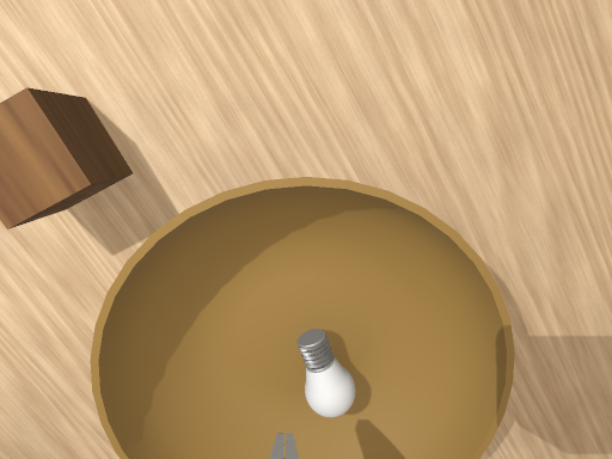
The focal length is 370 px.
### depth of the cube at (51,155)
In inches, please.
4.9 inches

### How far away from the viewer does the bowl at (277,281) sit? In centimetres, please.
17.3 centimetres

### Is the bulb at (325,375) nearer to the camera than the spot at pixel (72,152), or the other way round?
the spot at pixel (72,152)

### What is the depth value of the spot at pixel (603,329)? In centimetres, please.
19.0 centimetres

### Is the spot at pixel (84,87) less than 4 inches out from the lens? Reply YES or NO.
NO

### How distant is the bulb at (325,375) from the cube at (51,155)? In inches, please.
5.4 inches

